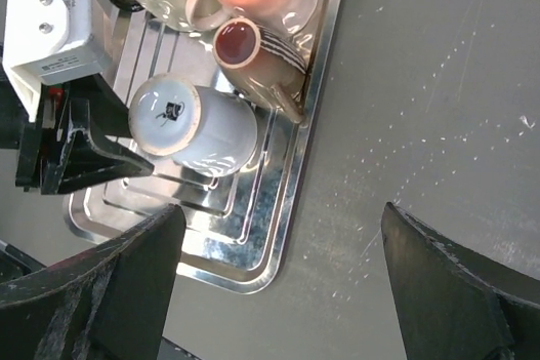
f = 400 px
1. Scanning the image column by column from left to right, which do you reach first, the handle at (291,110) or the mug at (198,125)?
A: the handle
B: the mug
B
2. Would the left-right distance between the handle and the mug start shrinking if the handle rolled toward the right of the picture?
A: yes
B: no
B
